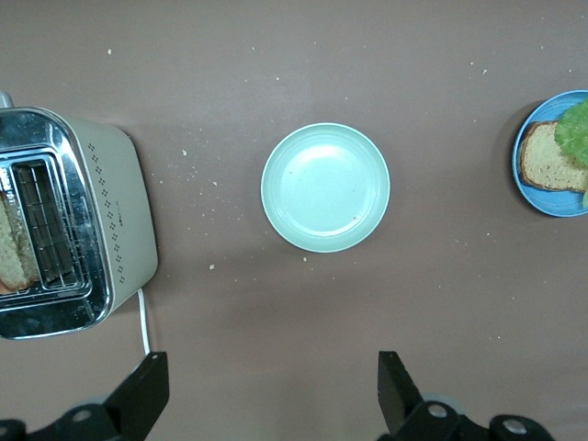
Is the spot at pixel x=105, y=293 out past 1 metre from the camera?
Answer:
No
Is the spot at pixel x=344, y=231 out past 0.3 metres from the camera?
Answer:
Yes
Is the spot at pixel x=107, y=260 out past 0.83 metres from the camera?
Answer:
No
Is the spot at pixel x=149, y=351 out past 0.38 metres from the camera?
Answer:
Yes
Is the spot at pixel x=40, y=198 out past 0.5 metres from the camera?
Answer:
No
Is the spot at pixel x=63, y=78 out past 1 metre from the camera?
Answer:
No
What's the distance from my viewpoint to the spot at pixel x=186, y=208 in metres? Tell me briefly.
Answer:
Roughly 0.563 metres.
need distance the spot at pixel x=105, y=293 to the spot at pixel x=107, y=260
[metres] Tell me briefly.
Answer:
Best guess: 0.037 metres.
